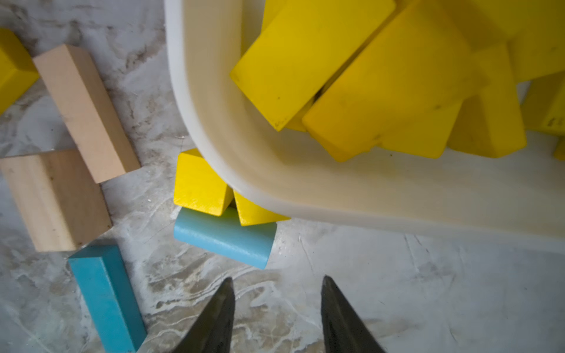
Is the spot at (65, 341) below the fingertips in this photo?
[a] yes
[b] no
[a] yes
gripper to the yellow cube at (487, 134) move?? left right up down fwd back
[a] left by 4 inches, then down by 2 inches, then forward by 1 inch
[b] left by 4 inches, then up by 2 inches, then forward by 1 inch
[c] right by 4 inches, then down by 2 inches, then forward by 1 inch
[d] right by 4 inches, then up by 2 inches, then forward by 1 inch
[d] right by 4 inches, then up by 2 inches, then forward by 1 inch
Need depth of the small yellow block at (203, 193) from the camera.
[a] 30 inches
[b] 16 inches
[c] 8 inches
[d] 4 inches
[d] 4 inches
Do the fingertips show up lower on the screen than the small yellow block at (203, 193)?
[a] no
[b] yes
[b] yes
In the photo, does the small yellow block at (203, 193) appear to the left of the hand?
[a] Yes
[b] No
[a] Yes
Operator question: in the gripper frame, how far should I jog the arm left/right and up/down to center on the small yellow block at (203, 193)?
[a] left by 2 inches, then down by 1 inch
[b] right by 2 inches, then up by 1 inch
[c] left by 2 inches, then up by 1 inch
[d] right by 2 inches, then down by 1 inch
[c] left by 2 inches, then up by 1 inch
